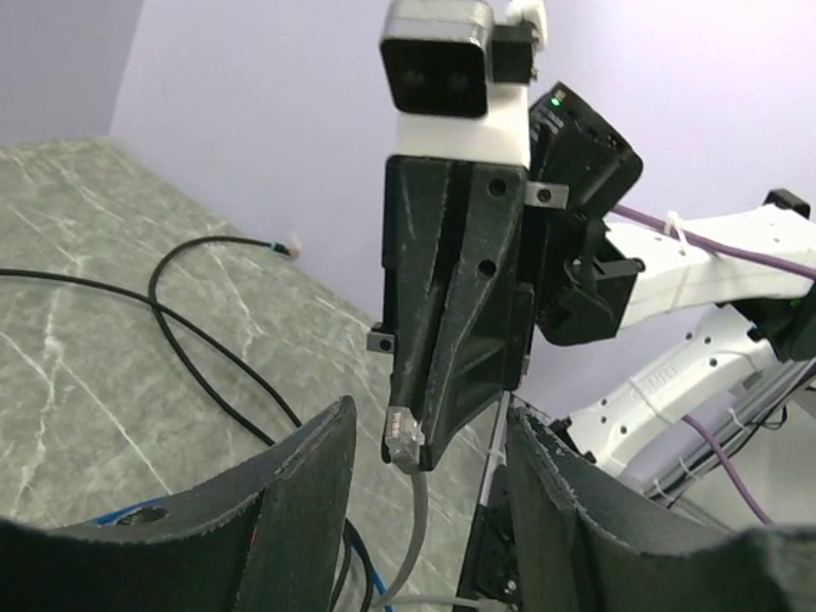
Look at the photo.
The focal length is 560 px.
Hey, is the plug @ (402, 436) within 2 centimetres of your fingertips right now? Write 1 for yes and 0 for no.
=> 0
